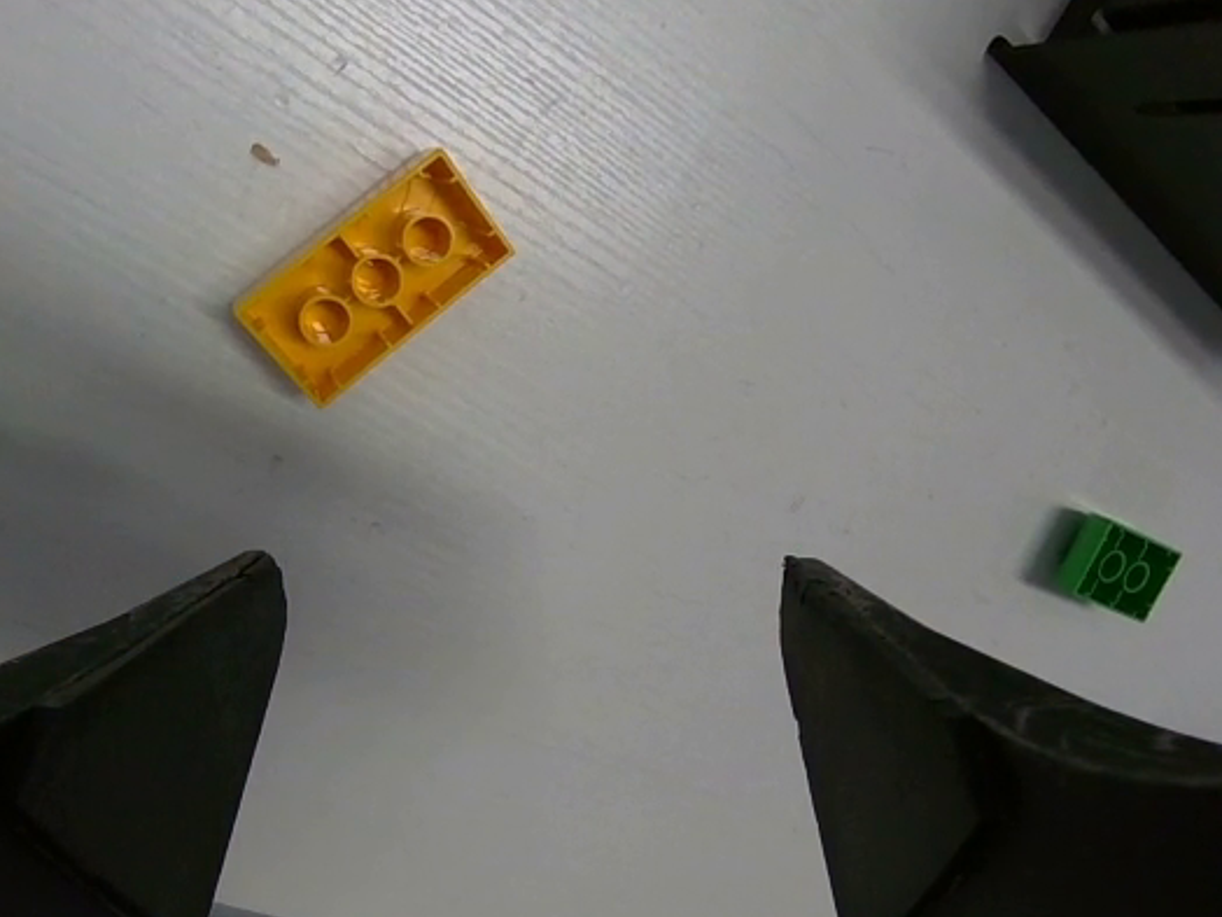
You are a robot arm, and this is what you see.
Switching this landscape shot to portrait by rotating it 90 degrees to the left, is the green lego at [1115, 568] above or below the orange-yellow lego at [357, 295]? above
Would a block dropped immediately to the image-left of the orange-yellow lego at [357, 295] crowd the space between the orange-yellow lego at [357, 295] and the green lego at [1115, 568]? no
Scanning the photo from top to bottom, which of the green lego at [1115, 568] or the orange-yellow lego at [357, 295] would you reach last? the green lego
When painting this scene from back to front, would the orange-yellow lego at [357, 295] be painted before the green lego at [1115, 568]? no
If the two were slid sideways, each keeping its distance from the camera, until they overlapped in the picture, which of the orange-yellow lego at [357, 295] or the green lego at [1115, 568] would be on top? the orange-yellow lego
